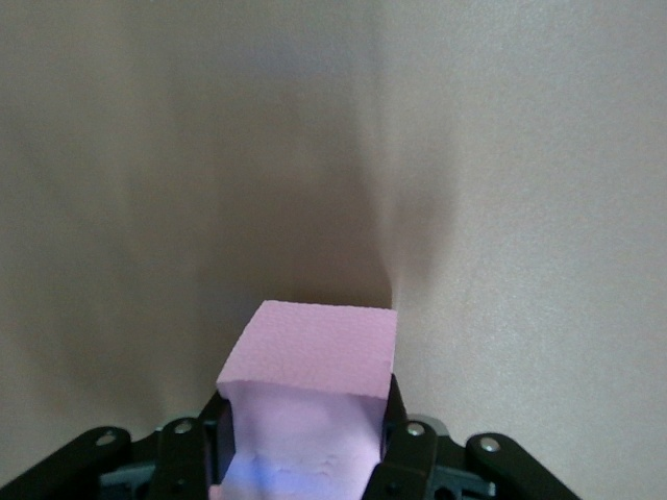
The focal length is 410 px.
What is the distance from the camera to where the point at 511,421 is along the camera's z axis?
0.617 feet

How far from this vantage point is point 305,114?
0.544 ft

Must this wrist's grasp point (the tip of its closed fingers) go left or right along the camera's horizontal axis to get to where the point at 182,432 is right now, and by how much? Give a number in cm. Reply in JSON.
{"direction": "left", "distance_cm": 3.3}

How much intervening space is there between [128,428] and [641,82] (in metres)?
0.29

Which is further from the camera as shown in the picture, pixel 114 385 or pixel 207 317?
pixel 114 385

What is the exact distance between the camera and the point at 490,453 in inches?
4.07

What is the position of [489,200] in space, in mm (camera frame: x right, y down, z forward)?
(62, -22, 163)

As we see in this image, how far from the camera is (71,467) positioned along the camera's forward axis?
9.6 centimetres

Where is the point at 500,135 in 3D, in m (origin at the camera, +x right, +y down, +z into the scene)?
(0.063, -0.046, 0.155)

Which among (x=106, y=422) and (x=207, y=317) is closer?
(x=207, y=317)

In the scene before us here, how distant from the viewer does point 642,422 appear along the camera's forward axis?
0.581 feet

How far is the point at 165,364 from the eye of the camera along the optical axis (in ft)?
0.70

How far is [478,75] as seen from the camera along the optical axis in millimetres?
151

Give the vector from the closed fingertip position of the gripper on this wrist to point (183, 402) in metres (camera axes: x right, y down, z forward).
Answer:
(-0.073, 0.019, 0.055)

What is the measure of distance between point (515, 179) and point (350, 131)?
68 mm

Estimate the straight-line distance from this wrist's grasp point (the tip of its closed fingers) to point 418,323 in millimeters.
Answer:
59

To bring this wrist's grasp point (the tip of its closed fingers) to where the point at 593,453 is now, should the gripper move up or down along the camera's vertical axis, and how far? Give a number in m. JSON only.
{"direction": "down", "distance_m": 0.030}

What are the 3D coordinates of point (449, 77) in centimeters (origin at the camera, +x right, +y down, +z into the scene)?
(4.3, -6.7, 15.3)

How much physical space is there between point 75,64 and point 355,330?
16.8 centimetres

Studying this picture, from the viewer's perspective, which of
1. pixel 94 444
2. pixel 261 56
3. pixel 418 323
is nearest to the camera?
pixel 94 444

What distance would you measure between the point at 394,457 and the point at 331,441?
0.120ft

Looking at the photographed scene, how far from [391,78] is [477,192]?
56 millimetres

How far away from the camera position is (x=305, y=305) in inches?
6.92

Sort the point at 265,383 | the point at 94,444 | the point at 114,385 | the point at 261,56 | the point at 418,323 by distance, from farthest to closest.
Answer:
the point at 114,385 > the point at 418,323 > the point at 261,56 > the point at 265,383 > the point at 94,444

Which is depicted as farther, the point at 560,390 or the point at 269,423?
the point at 560,390

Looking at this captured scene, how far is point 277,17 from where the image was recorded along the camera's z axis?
6.20 inches

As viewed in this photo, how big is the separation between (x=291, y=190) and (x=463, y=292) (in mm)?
87
